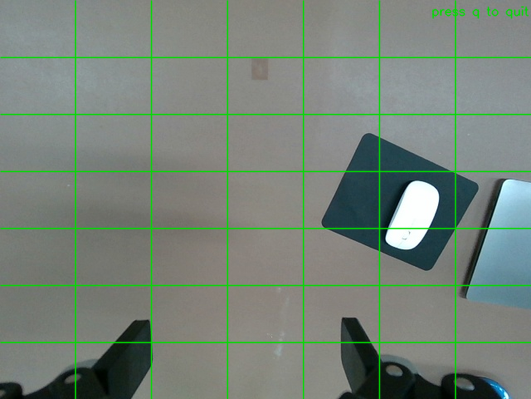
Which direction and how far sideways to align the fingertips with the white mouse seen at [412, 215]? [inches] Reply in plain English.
That's 9.2 in right.
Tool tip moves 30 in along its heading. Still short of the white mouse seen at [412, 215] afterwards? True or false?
false
